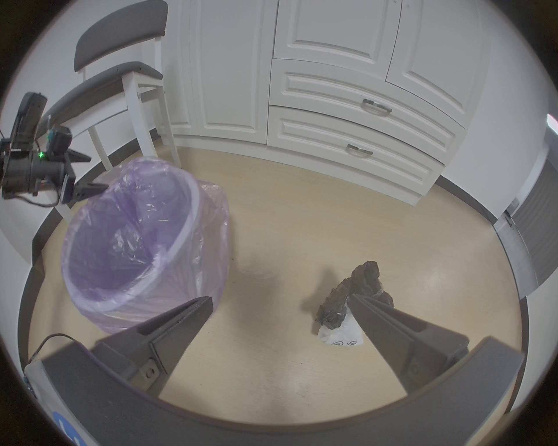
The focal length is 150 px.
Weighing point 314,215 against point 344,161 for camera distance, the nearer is point 314,215.
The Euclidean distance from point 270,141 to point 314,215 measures 39.9 cm.
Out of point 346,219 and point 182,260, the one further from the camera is point 346,219.
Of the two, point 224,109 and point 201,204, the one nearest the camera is point 201,204.
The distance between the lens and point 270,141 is 62.7 cm.
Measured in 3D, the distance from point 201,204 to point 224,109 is 65.4 cm.
